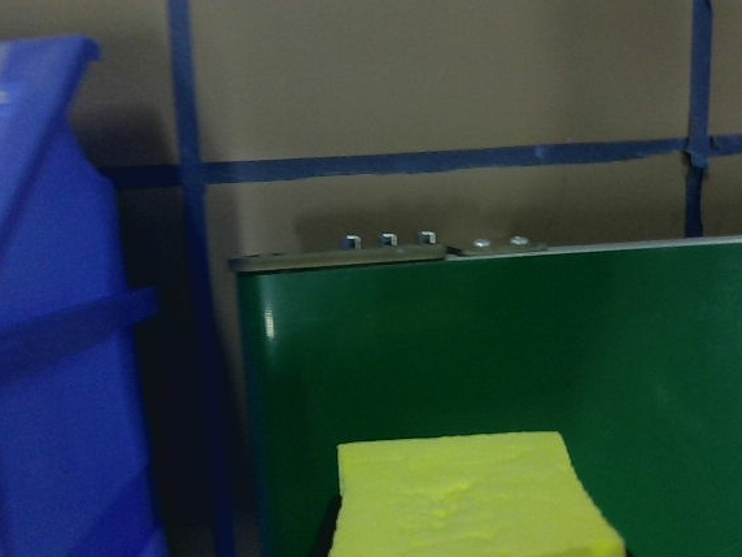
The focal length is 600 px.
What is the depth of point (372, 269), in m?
0.223
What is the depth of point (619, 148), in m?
0.292
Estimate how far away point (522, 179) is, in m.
0.293
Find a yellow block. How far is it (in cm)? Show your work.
Location: (472, 529)
Opposite edges: (337, 527), (611, 527)
Span in pixels = 611 − 337 = 274 px
Physical span ≈ 5.5 cm
Distance = focal length × physical span / span in pixels = 600 × 5.5 / 274 = 12.0 cm
